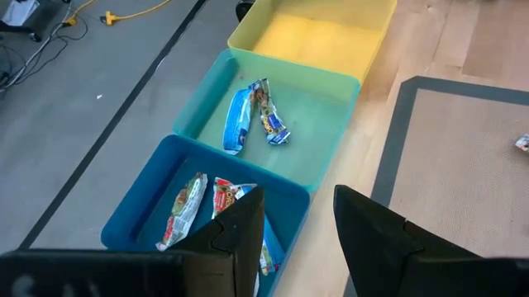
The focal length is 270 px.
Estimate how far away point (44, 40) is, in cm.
239.8
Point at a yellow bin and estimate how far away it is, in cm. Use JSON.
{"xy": [324, 34], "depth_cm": 53.3}
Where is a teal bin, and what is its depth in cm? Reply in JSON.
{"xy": [312, 93], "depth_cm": 47.3}
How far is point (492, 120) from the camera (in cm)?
39.1
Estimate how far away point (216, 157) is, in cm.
41.2
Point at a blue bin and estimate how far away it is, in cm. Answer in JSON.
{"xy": [183, 157], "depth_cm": 46.7}
